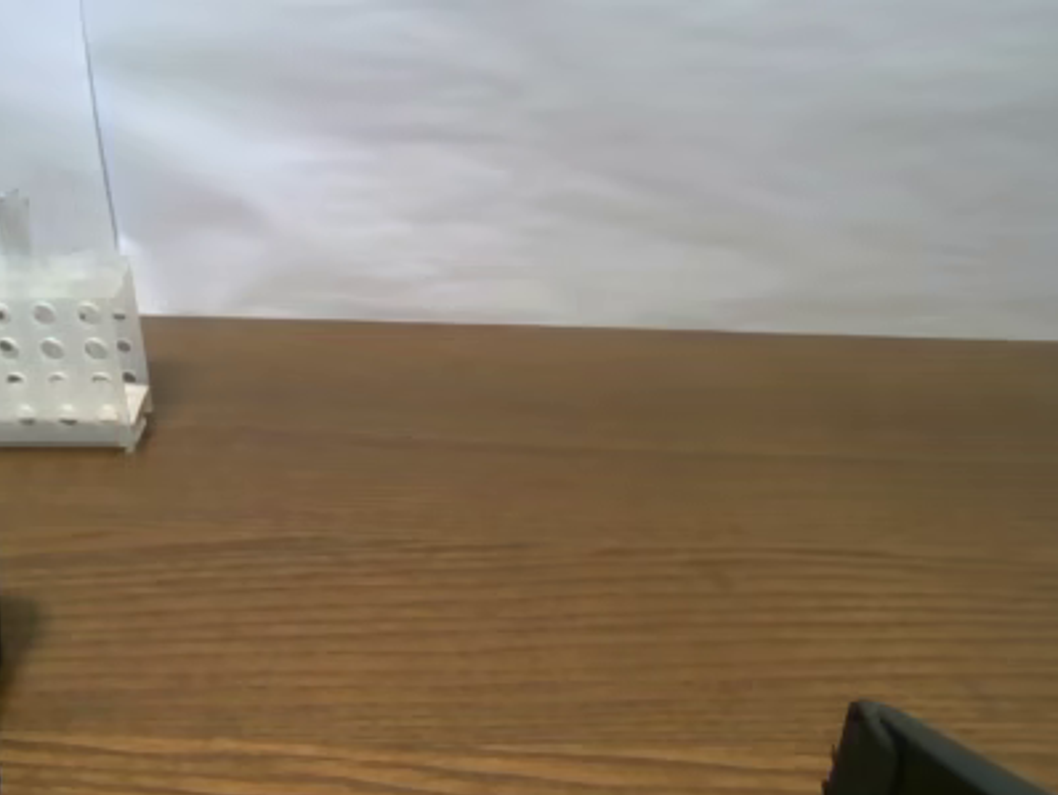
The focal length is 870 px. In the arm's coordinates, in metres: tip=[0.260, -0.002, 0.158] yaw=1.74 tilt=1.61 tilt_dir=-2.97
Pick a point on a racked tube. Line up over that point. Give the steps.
Racked tube: at (6, 219)
Where the gripper would land: below the picture
Gap right in the picture ≈ -0.229 m
Gap up in the picture ≈ 0.360 m
Picture right, in the arm's axes = (cos(yaw), sin(yaw)) = (cos(1.74), sin(1.74)) = (-0.168, 0.986)
Picture up, in the arm's axes = (-sin(yaw), cos(yaw)) = (-0.986, -0.168)
Move = gap right × picture right + gap up × picture up = -0.229 × (-0.168, 0.986) + 0.360 × (-0.986, -0.168) = (-0.316, -0.286) m
Target = tip + move = (0.260, -0.002) + (-0.316, -0.286) = (-0.056, -0.288) m
Distance to move = √((-0.316)² + (-0.286)²) = 0.426 m
Lined up before moving (within 0.02 m)? 0.426 ≥ 0.02, so no
